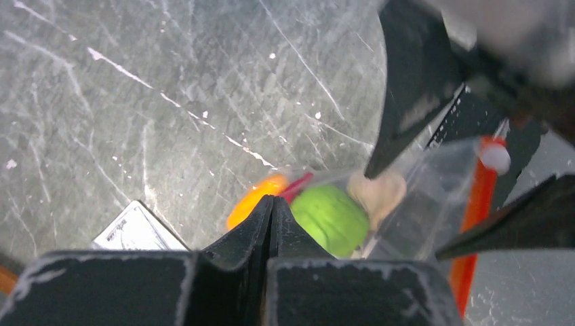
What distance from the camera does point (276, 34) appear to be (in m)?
0.370

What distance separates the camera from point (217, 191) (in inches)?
14.53

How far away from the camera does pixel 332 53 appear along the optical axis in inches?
14.50

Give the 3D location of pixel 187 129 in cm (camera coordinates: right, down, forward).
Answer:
(-12.6, -4.5, 37.1)

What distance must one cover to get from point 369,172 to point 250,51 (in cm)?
25.6

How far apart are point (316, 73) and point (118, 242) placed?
330 mm

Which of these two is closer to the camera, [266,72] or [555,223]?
[555,223]

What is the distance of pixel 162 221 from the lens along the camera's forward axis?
370mm

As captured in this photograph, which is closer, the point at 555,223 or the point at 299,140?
the point at 555,223

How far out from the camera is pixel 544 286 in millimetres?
357

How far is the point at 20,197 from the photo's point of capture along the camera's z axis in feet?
1.225

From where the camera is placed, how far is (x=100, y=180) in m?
0.372

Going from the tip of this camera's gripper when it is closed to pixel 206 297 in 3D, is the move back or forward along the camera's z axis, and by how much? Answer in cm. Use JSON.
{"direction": "back", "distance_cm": 11.3}

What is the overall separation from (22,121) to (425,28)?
18.77 inches

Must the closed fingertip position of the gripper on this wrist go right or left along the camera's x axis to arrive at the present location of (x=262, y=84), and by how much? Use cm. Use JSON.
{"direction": "left", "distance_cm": 2.4}

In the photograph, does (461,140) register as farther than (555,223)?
Yes

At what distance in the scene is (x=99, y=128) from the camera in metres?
0.373

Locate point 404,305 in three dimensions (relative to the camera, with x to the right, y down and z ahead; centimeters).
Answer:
(1.2, 1.5, 3.0)

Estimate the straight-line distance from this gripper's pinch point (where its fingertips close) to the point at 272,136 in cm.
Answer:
22.6

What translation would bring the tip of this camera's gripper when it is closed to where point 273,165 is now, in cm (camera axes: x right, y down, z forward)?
(-1.0, -1.7, 21.9)

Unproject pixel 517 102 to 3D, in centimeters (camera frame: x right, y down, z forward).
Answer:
(10.0, -2.7, 12.5)

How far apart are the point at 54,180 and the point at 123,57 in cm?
18.2

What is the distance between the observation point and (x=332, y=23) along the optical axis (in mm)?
369

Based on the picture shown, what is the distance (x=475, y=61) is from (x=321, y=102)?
0.801 feet

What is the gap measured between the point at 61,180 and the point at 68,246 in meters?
0.085
